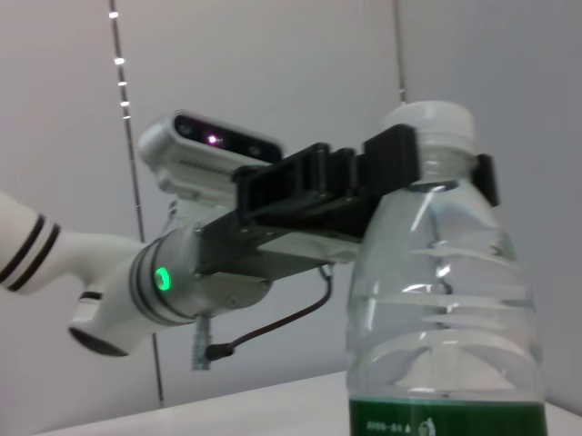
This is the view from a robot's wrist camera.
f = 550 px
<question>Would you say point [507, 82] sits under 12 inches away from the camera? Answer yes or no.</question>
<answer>no</answer>
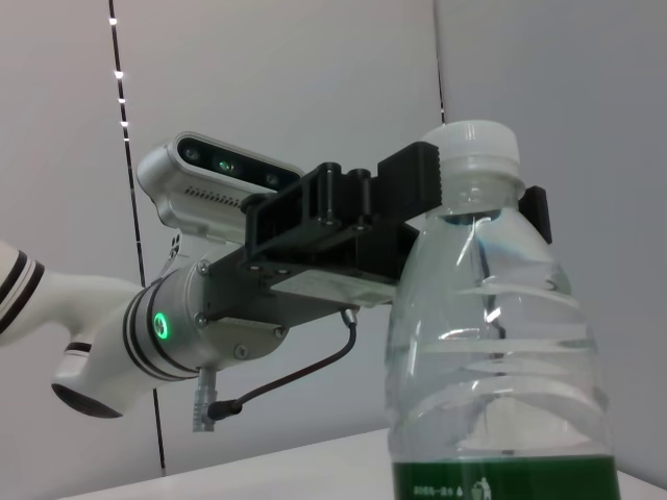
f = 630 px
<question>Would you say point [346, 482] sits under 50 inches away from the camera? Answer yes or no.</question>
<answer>yes</answer>
